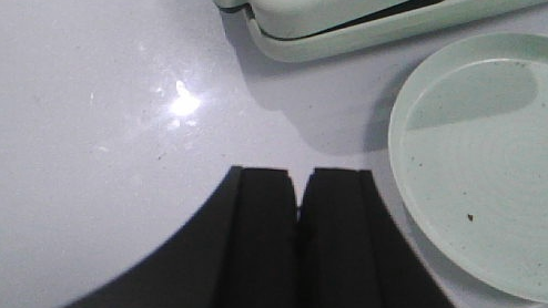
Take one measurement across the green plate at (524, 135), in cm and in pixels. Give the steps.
Real span ≈ 17.8 cm
Edges: (521, 34), (521, 296)
Apparent span = 296 - 34 = 262 px
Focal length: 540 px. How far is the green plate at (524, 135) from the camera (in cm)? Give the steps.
Depth = focal length × real span / apparent span = 540 × 17.8 / 262 = 36.7 cm
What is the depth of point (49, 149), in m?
0.377
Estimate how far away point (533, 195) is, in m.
0.350
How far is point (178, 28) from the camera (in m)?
0.428
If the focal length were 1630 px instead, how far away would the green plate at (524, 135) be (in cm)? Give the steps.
Depth = focal length × real span / apparent span = 1630 × 17.8 / 262 = 110.7 cm
